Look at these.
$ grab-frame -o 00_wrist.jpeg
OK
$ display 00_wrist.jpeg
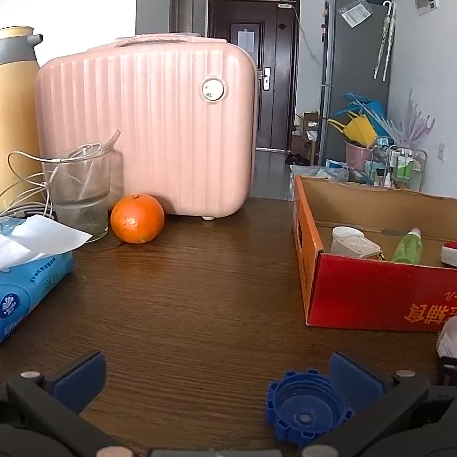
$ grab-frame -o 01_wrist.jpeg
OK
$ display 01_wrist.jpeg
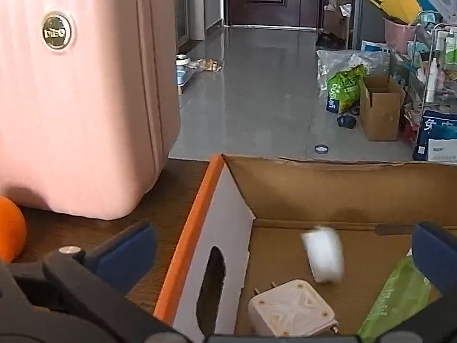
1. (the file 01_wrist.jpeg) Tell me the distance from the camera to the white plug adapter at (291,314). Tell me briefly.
Looks like 220mm.
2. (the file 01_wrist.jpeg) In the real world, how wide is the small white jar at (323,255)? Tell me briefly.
Approximately 28mm.
